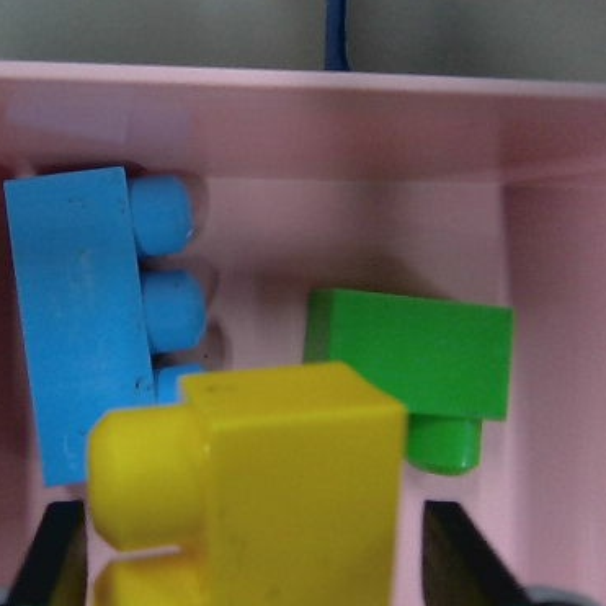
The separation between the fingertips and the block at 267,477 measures 0.026 m.
